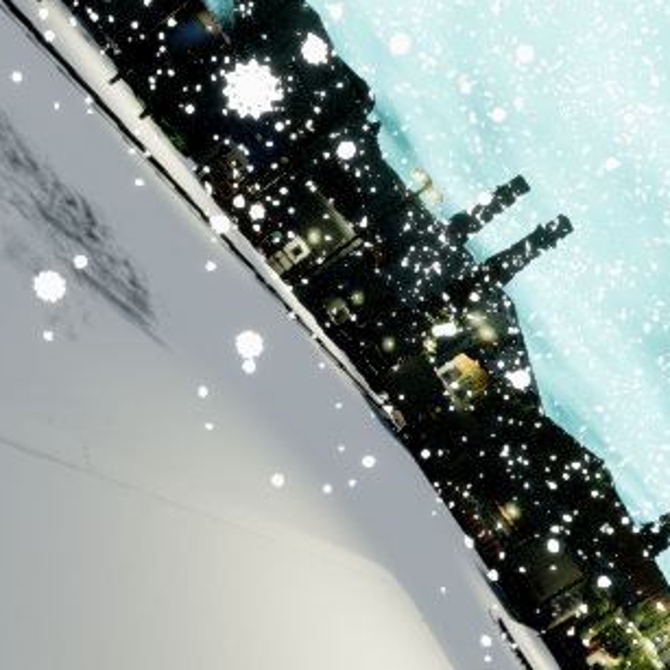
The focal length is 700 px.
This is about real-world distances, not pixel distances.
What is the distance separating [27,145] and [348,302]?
112ft

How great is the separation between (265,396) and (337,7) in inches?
359

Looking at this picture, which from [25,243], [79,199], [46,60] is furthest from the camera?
[46,60]

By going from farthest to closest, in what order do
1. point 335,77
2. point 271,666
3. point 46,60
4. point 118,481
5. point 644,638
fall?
point 644,638 → point 335,77 → point 46,60 → point 271,666 → point 118,481

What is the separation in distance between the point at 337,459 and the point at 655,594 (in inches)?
1469

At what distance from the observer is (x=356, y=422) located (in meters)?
29.6

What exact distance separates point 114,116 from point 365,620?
16.8 meters

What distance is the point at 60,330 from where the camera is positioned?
7.42 meters

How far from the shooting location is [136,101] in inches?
1250

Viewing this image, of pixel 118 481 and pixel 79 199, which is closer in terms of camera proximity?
pixel 118 481

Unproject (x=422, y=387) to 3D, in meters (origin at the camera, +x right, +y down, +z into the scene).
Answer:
(4.79, 2.93, 41.49)

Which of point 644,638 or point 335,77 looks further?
point 644,638

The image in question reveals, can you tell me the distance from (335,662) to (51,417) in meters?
4.40

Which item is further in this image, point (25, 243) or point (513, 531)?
point (513, 531)

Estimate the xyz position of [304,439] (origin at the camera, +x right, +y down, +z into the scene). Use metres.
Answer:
(-0.81, 2.42, 16.49)

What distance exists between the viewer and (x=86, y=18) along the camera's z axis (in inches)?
1363

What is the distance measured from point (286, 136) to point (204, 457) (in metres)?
35.8

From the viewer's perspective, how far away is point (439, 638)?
52.7 ft

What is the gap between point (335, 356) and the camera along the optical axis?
3907 cm

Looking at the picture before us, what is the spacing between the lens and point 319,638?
8074 mm

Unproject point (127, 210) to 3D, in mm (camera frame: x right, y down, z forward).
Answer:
(-4601, -2752, 14794)

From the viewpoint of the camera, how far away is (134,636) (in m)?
4.67

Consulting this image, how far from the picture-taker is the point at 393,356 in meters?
53.2
